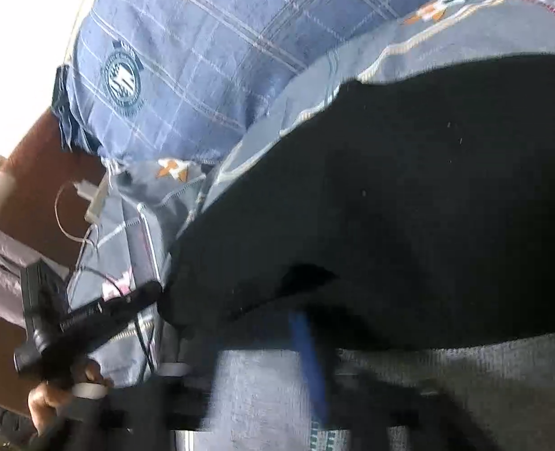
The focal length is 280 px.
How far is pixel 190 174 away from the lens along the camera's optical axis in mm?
541

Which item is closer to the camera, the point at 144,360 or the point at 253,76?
the point at 144,360

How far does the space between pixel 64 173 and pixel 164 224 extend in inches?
17.10

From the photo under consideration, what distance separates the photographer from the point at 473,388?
0.082 metres

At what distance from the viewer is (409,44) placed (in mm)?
201

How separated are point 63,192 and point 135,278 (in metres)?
0.415

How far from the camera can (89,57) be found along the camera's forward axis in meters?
0.418

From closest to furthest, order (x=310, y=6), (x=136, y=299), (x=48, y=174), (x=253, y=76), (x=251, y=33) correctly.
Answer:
1. (x=136, y=299)
2. (x=310, y=6)
3. (x=251, y=33)
4. (x=253, y=76)
5. (x=48, y=174)

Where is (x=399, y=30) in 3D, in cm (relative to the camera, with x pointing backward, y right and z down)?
(-23.6, 14.2, -22.2)

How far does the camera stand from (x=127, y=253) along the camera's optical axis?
441 mm

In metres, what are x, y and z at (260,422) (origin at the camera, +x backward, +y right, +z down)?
(-0.155, -0.009, 0.134)

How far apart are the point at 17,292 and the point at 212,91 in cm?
60.9

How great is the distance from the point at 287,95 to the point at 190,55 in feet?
0.611

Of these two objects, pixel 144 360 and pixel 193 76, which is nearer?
pixel 144 360

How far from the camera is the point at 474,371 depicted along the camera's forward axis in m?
0.085

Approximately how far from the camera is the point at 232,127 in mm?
478

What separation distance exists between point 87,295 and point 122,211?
0.185 m

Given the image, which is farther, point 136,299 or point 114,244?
point 114,244

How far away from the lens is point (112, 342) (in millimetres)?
347

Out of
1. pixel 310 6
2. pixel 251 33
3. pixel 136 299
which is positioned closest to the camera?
pixel 136 299

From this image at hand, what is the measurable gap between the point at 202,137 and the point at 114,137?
0.243m

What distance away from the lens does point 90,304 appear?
0.201 m

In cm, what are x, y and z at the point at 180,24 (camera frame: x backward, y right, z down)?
(-34.9, -14.9, -33.5)
